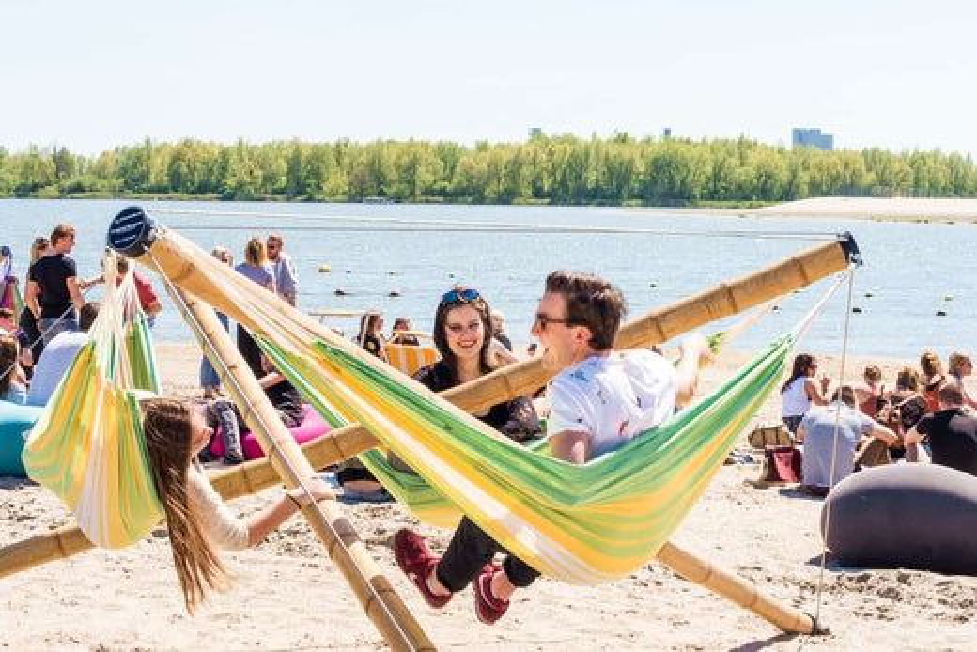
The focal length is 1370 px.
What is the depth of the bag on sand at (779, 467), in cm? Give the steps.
Edges: (764, 464), (802, 464)
Real span ≈ 23.6 cm
Span in the image = 802 − 764 = 38 px
Distance = focal length × real span / span in the image = 1370 × 23.6 / 38 = 850.8 cm
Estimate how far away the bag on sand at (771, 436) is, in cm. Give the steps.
Edges: (748, 442), (794, 436)
Real span ≈ 33.1 cm
Span in the image = √((794 − 748)² + (442 − 436)²) = 46 px
Distance = focal length × real span / span in the image = 1370 × 33.1 / 46 = 985.8 cm
